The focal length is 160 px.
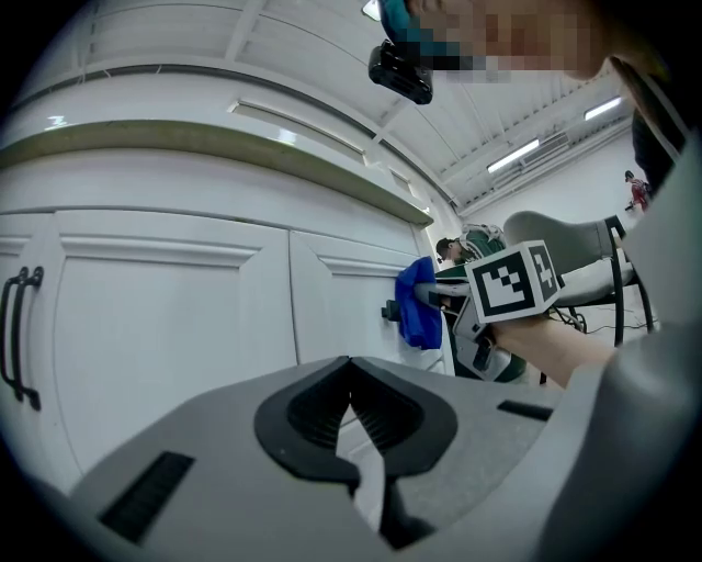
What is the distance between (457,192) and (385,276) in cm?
431.7

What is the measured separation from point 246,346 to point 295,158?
228mm

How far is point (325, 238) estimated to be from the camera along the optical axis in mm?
204

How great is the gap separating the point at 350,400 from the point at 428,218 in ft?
1.415

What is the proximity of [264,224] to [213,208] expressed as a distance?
0.058m

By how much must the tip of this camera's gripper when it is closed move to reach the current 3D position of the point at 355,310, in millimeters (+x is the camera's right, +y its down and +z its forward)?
(1, -16, 101)

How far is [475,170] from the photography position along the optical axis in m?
2.519

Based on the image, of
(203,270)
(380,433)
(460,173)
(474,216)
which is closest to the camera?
(380,433)

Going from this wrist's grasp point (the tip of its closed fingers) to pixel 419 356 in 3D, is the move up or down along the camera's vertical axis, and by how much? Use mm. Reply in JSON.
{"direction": "down", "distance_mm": 77}

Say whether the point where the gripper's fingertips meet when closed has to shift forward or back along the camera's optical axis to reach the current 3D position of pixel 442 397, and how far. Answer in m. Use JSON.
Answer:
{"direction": "back", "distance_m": 0.054}

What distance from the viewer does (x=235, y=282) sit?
0.441ft

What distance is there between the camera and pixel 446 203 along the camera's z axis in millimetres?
3233

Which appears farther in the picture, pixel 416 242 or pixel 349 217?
pixel 416 242

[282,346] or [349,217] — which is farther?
[349,217]

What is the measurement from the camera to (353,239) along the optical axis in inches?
9.51

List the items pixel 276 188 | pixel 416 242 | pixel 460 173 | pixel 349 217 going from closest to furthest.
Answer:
pixel 276 188, pixel 349 217, pixel 416 242, pixel 460 173

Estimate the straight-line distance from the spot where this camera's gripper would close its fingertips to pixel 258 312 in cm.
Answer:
9.8

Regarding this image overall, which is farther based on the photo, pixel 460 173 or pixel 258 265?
pixel 460 173

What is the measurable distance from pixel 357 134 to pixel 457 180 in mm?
2479

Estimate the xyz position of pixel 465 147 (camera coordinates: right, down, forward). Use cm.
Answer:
(206.9, -236.4, 209.1)

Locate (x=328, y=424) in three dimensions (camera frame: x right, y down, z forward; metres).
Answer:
(-0.011, 0.081, 0.076)

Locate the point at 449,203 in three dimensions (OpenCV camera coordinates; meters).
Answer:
(2.355, -1.815, 3.334)

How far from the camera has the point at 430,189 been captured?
2.824 m

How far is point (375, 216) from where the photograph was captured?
298 millimetres

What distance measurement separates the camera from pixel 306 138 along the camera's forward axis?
19.1 cm

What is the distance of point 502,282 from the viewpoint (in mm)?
124

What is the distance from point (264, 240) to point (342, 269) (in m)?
0.098
